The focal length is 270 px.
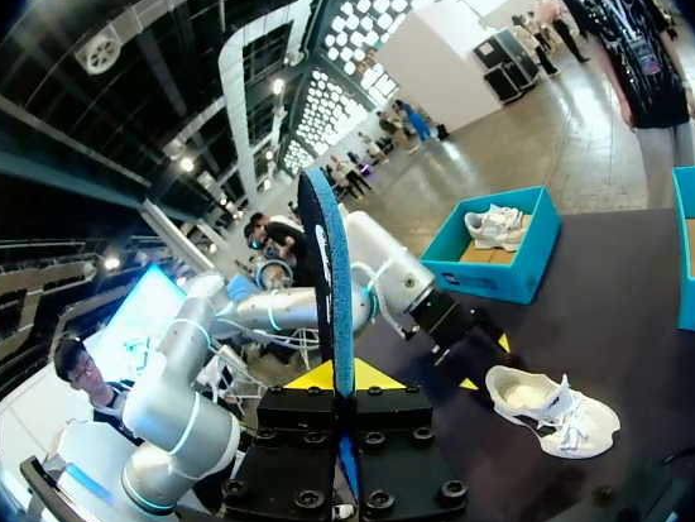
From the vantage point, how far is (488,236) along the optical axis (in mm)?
758

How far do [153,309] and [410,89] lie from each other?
6.492 m

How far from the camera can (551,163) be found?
1.946 metres

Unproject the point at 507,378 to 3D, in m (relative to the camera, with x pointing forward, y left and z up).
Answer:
(0.395, -0.298, -0.218)

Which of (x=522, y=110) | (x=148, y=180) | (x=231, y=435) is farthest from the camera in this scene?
(x=148, y=180)

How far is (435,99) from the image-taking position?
199.57 inches

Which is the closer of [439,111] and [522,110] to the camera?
[522,110]

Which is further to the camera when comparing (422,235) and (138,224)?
(138,224)

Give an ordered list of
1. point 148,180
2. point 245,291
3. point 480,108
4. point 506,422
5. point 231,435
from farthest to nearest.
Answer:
point 148,180 → point 480,108 → point 245,291 → point 506,422 → point 231,435

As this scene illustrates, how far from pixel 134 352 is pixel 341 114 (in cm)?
751.8

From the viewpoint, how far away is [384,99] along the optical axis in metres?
6.189

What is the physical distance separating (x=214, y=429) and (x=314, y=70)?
8.382m

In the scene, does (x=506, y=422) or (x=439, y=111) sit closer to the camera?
(x=506, y=422)

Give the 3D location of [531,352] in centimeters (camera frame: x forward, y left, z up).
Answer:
(45.6, -40.2, -19.8)

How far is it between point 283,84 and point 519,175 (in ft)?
20.980

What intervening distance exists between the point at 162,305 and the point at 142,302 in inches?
6.61

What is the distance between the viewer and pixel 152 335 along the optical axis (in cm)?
149.7

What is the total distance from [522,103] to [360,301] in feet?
17.632

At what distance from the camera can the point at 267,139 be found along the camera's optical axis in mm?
7048

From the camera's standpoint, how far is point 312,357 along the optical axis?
9.994 feet

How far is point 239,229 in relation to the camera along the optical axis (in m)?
7.094

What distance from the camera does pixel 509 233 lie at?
2.239 ft

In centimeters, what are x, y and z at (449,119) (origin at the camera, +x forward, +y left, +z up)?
(526.3, -237.3, 330.5)
